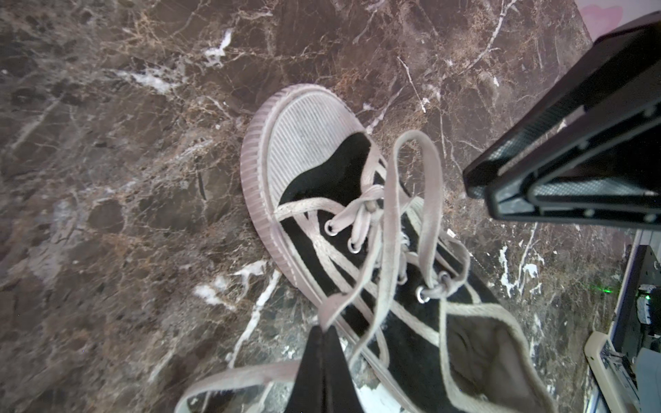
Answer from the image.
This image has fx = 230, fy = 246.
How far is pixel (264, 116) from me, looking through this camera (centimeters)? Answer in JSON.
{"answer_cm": 12.9}
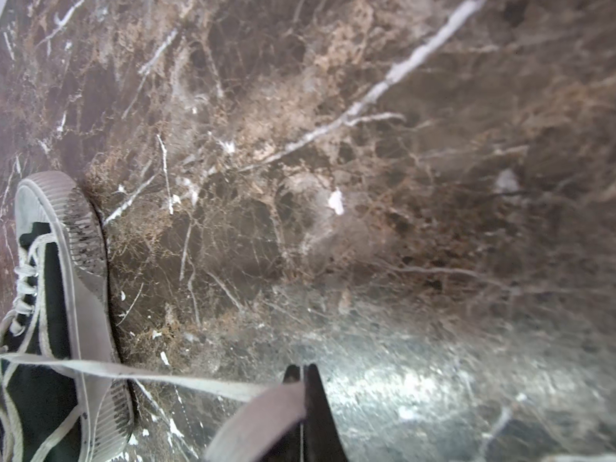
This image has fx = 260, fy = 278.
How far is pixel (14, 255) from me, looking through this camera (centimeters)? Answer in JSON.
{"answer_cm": 35.0}
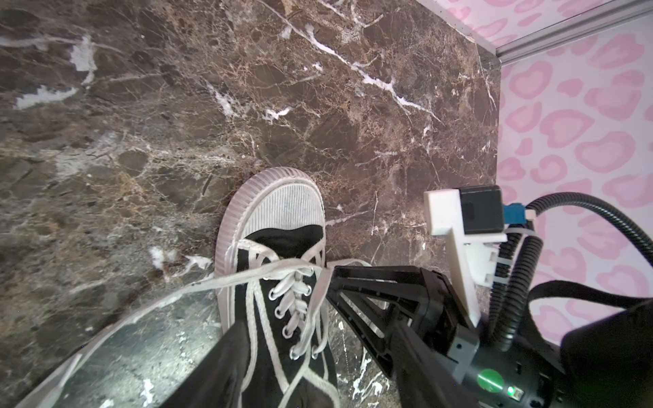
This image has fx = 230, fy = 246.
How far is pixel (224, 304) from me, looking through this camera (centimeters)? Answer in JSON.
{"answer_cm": 17.8}
